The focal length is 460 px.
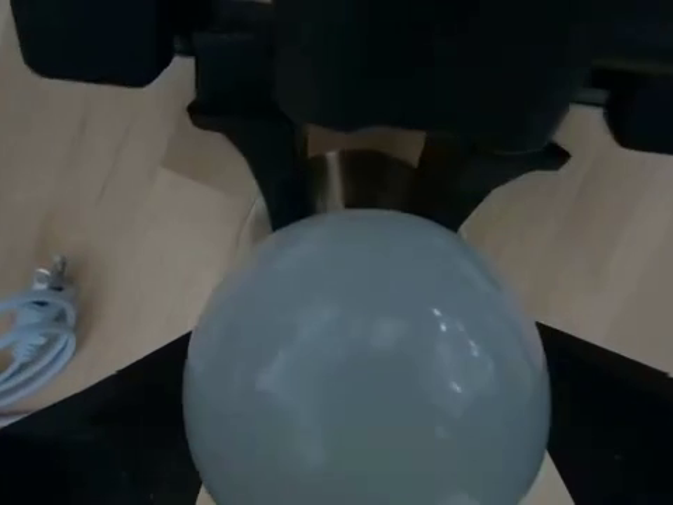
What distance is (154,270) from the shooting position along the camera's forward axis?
0.212 metres

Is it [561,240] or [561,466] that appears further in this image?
[561,240]

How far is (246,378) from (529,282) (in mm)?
175

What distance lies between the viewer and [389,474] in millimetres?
67

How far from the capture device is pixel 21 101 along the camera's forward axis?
20.1 cm

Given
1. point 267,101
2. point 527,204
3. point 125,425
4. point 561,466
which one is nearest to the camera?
point 125,425

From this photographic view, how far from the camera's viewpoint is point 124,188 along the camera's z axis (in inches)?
8.11

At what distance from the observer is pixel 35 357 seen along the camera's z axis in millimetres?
222

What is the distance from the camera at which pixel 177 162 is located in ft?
0.670

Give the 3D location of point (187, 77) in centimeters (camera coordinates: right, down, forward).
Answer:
(-6.6, -7.7, 20.0)

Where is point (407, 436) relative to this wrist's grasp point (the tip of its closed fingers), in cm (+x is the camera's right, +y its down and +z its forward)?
(0.2, 0.8, -4.3)

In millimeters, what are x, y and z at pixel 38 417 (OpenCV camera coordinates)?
(-40, 22, 60)

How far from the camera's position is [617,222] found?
204mm

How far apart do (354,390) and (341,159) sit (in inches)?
5.25

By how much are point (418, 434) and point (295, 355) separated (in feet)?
0.070

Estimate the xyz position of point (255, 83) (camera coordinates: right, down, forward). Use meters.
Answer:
(-0.024, -0.050, 0.134)

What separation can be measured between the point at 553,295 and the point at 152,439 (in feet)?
0.627

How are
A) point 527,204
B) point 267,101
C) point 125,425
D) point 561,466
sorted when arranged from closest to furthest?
point 125,425
point 561,466
point 267,101
point 527,204

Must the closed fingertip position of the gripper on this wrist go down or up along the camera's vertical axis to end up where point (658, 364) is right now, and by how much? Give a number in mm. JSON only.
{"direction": "down", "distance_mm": 33}

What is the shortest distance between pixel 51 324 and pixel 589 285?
250 millimetres

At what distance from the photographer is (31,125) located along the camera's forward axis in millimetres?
203

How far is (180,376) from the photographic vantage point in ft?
0.261

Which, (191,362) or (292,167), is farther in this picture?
(292,167)

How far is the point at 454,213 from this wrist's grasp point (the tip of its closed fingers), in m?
0.068

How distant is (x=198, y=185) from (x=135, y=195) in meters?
0.030

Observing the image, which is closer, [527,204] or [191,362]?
[191,362]

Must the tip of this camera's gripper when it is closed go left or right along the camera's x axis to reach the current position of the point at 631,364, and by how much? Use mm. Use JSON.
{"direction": "right", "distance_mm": 45}
